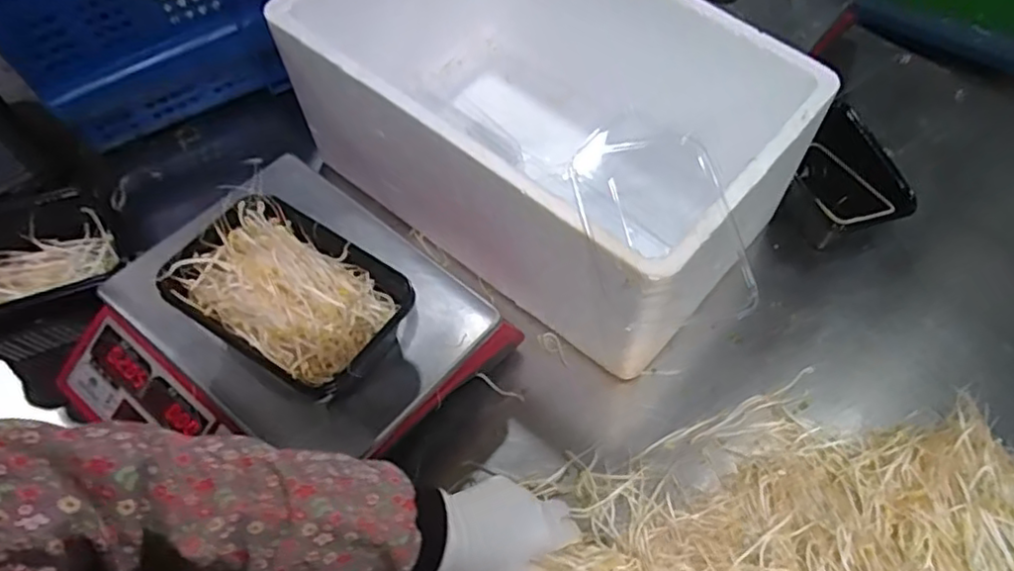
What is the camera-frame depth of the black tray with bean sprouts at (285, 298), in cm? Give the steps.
Edges: (195, 237), (386, 355)
Real size across the view ≈ 18.4 cm
Size in pixels = √((386 − 195)² + (355 − 237)²) = 225 px
Focal length ≈ 650 px
Distance from the camera = focal length × real size ÷ size in pixels = 650 × 18.4 ÷ 225 = 53.2 cm
